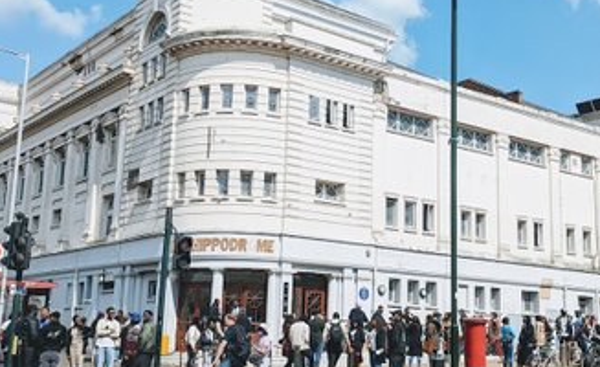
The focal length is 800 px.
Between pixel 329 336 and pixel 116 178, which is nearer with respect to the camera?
pixel 329 336

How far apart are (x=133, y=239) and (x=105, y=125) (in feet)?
28.2

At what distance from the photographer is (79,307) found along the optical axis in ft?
131

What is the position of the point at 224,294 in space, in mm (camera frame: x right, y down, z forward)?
(-2943, 4364, 31768)

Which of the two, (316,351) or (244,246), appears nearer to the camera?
(316,351)

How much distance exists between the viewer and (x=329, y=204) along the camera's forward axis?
34234 mm

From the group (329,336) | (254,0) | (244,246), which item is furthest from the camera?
(254,0)

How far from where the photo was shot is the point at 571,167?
45312 mm

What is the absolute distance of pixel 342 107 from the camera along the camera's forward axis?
35.7 metres

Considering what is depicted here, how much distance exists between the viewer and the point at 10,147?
5588cm

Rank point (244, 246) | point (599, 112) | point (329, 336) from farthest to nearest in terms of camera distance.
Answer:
1. point (599, 112)
2. point (244, 246)
3. point (329, 336)

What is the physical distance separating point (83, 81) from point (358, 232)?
2056 centimetres

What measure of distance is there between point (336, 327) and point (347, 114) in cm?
1581

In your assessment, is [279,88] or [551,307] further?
[551,307]

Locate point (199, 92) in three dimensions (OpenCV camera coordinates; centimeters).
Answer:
(-423, -382, 3398)

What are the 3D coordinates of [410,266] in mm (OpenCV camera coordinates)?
(4997, 3779, 36159)

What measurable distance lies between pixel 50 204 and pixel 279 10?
18.3 metres

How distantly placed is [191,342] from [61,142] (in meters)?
26.9

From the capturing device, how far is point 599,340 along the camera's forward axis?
2342 centimetres

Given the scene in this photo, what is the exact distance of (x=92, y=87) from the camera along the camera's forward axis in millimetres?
42692

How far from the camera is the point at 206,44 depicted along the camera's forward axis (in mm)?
33802

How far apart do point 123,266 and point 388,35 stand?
1852cm

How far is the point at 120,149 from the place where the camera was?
129 ft
